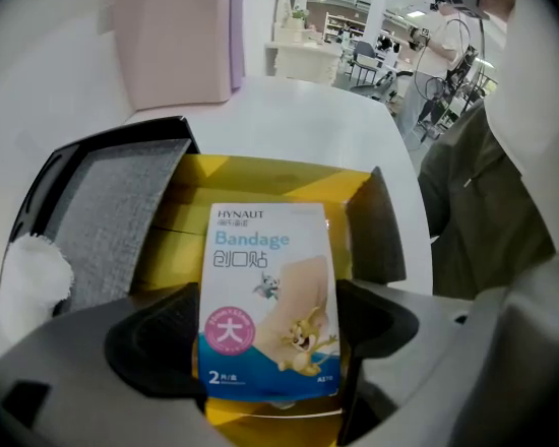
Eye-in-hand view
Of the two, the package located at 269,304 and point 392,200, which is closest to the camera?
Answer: the package located at 269,304
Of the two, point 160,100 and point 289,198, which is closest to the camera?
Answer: point 289,198
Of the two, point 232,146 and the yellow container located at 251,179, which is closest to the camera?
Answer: the yellow container located at 251,179
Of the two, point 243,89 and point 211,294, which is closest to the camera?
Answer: point 211,294
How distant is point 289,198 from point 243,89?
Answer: 11.5 inches
